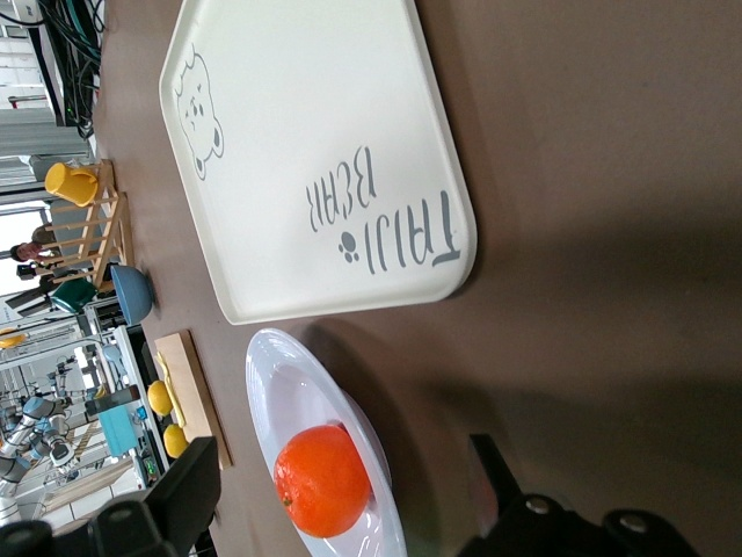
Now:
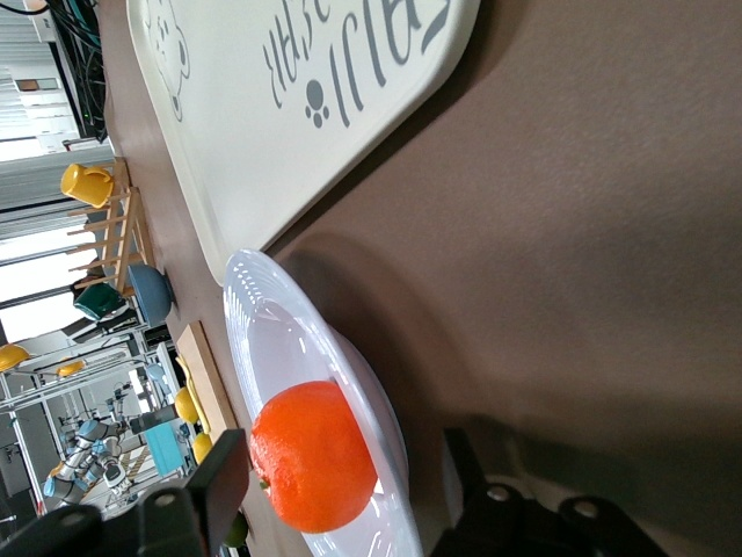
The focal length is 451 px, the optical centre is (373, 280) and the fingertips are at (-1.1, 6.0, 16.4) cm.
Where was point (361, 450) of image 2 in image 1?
[361, 480]
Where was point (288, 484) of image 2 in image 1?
[309, 505]
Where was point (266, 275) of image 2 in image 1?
[289, 350]
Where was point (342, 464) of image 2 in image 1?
[347, 491]
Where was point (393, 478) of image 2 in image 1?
[389, 501]
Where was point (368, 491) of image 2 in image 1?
[361, 508]
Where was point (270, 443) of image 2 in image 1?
[295, 475]
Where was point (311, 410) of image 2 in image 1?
[325, 451]
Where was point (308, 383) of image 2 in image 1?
[320, 428]
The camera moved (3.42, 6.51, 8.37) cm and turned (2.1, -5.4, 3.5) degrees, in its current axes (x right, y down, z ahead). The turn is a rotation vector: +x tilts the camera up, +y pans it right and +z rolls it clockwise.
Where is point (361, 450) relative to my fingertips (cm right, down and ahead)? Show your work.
In image 1: (361, 480)
Lens distortion: small
Corrected for the turn = (361, 480) rotated by (-2.1, 5.4, -3.5) degrees = (417, 500)
Disparity in x = 417 - 361 = 56 px
Pixels from centre = 417 - 373 = 44 px
Depth = (focal length × move right - pixels from centre × move ahead) / disparity = (451 × 3.42 - 44 × 8.37) / 56 = (1542.42 - 368.28) / 56 = 1174.14 / 56 = 21.0 cm
Right of the camera = (x - centre x) × depth / focal length = (361 - 373) × 21.0 / 451 = -0.6 cm
Down from the camera = (y - centre y) × depth / focal length = (450 - 280) × 21.0 / 451 = 7.9 cm
Offset = (right, down, depth) - fingertips = (-0.6, 7.9, 21.0) - (-1.1, 6.0, 16.4) = (0.5, 1.9, 4.6) cm
Between the fingers? no
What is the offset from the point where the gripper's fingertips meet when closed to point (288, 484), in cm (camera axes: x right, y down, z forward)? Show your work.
In image 1: (309, 505)
Lens distortion: small
Corrected for the turn = (309, 505) rotated by (-2.1, 5.4, -3.5) degrees = (366, 526)
Disparity in x = 366 - 288 = 78 px
Pixels from centre = 366 - 373 = -7 px
Depth = (focal length × move right - pixels from centre × move ahead) / disparity = (451 × 3.42 - (-7) × 8.37) / 78 = (1542.42 - (-58.59)) / 78 = 1601.01 / 78 = 20.5 cm
Right of the camera = (x - centre x) × depth / focal length = (288 - 373) × 20.5 / 451 = -3.9 cm
Down from the camera = (y - centre y) × depth / focal length = (484 - 280) × 20.5 / 451 = 9.3 cm
Offset = (right, down, depth) - fingertips = (-3.9, 9.3, 20.5) - (-1.1, 6.0, 16.4) = (-2.8, 3.3, 4.1) cm
Between the fingers? no
